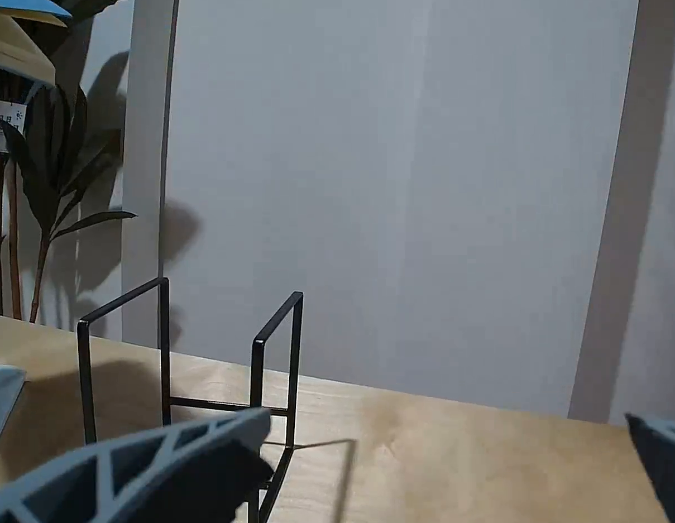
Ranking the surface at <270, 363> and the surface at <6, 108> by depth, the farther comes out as the surface at <270, 363>.
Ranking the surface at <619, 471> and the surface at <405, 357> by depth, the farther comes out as the surface at <405, 357>.
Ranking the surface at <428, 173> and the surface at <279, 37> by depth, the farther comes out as the surface at <279, 37>.
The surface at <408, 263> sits 1.40 meters from the camera.
